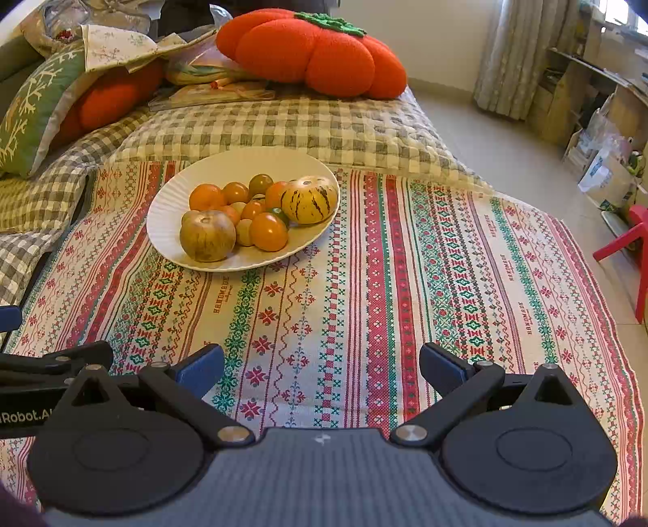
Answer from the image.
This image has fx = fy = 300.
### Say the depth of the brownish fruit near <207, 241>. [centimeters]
23.6cm

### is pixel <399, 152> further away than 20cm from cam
yes

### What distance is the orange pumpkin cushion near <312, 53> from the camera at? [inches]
14.6in

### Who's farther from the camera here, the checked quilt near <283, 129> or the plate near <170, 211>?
the checked quilt

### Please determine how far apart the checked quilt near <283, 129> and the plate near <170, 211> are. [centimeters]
18.8cm

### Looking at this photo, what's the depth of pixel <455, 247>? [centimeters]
32.8cm

